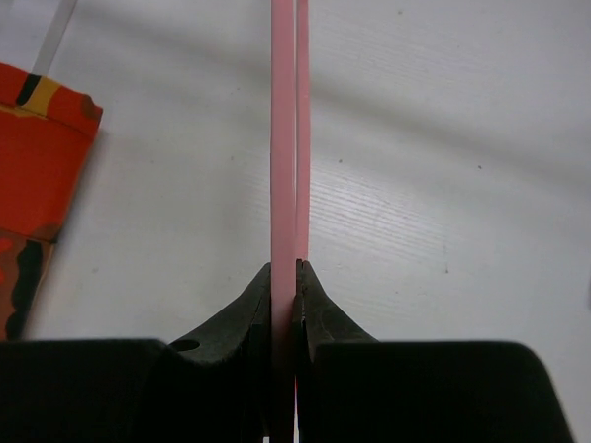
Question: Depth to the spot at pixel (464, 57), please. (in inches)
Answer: Approximately 13.7 in

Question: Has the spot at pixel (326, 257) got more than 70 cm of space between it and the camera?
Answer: No

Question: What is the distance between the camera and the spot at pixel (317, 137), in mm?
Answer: Approximately 318 mm

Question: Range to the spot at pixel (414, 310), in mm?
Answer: Approximately 305 mm

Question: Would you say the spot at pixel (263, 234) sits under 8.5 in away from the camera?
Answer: No

